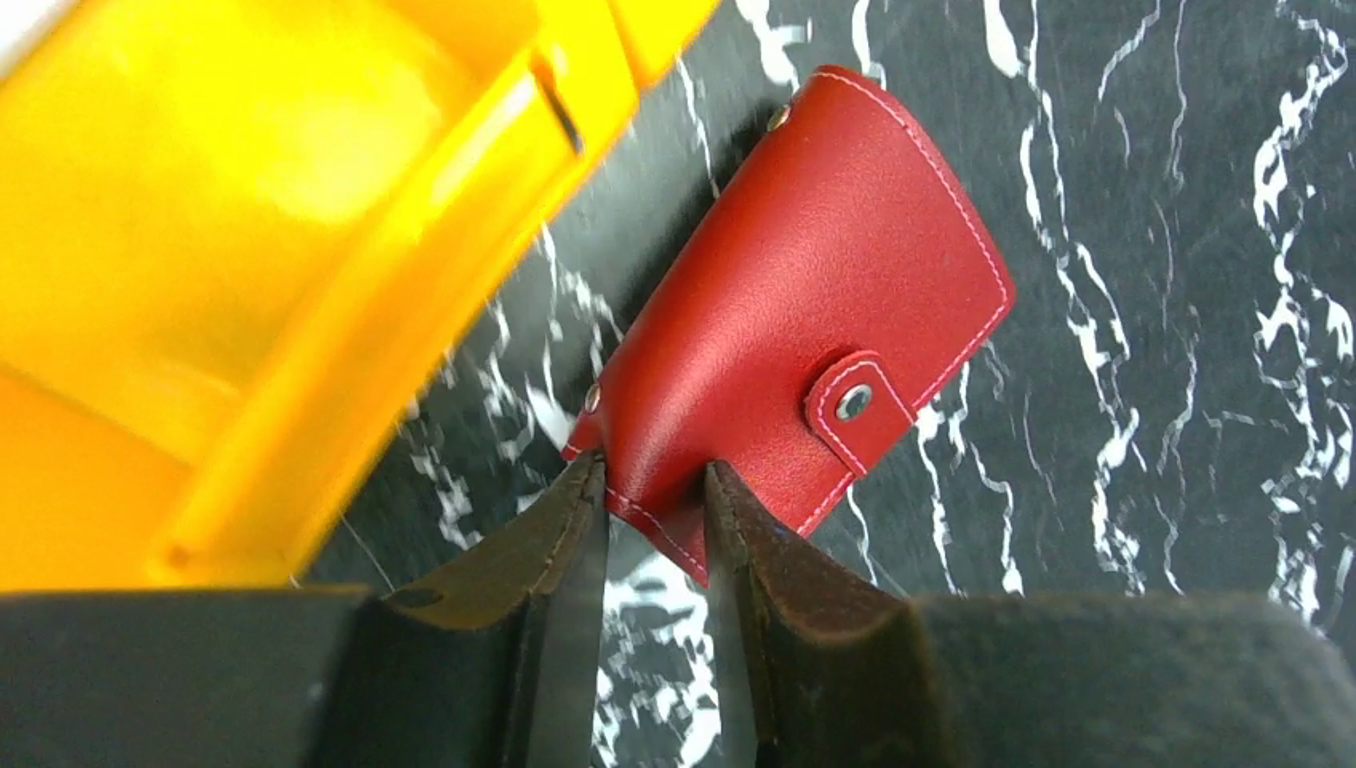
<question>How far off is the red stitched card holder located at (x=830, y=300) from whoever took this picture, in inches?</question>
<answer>That's 5.8 in.</answer>
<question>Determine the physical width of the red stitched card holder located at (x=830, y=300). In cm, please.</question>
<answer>roughly 6.6 cm</answer>
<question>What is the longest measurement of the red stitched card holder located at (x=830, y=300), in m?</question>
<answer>About 0.103 m, I think.</answer>
